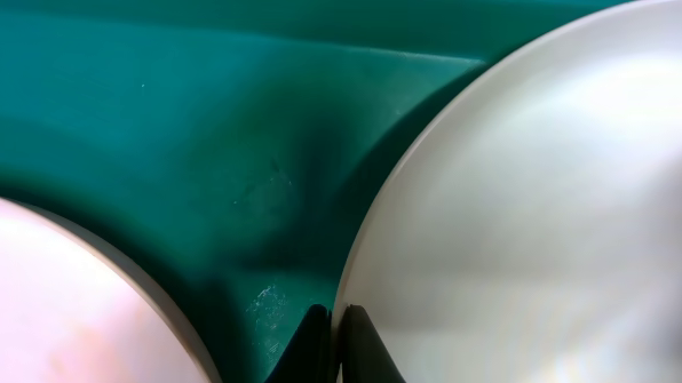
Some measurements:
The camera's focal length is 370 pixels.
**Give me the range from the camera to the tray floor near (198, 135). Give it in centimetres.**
11.3cm

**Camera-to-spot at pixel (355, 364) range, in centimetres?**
6.4cm

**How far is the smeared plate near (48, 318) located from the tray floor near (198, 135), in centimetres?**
7.7cm

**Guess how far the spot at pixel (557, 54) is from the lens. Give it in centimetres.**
9.5cm

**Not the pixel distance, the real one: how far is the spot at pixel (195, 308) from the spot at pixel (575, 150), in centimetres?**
12.4cm

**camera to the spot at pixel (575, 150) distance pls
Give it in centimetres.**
10.4cm

